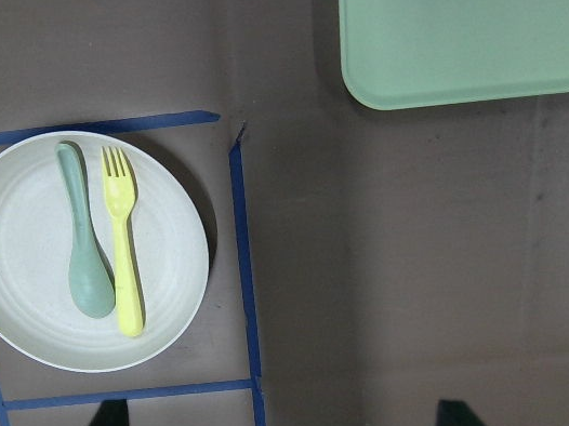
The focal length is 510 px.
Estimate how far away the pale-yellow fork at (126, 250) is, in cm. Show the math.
Actual span ~ 16.0 cm
Opposite edges: (116, 147), (135, 336)
Span in pixels = sqrt((135 - 116)**2 + (336 - 147)**2) = 190 px
Distance from the camera = focal length * actual span / span in pixels = 510 * 16.0 / 190 = 42.9 cm
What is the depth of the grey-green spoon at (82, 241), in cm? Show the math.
Actual span ~ 14.9 cm
Opposite edges: (63, 144), (98, 318)
Span in pixels = sqrt((98 - 63)**2 + (318 - 144)**2) = 177 px
Distance from the camera = focal length * actual span / span in pixels = 510 * 14.9 / 177 = 42.9 cm
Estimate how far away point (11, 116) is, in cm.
39.6
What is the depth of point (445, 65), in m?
0.38
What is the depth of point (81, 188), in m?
0.40
